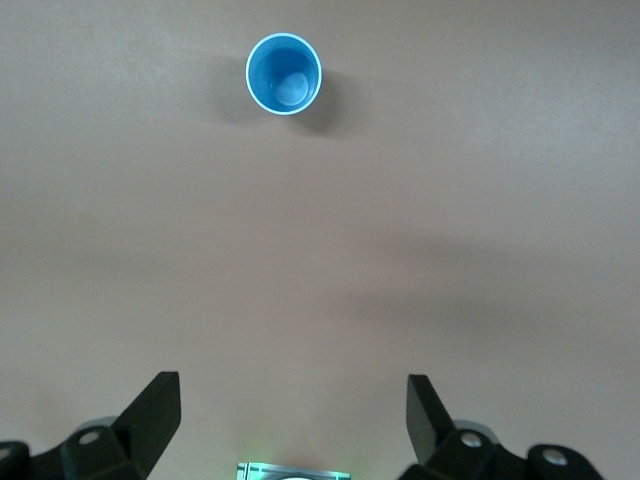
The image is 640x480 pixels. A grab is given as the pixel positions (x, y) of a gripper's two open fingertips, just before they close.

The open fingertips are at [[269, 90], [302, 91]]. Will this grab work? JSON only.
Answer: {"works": false, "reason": "too_narrow"}

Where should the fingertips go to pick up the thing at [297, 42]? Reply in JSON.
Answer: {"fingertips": [[249, 98], [322, 58]]}

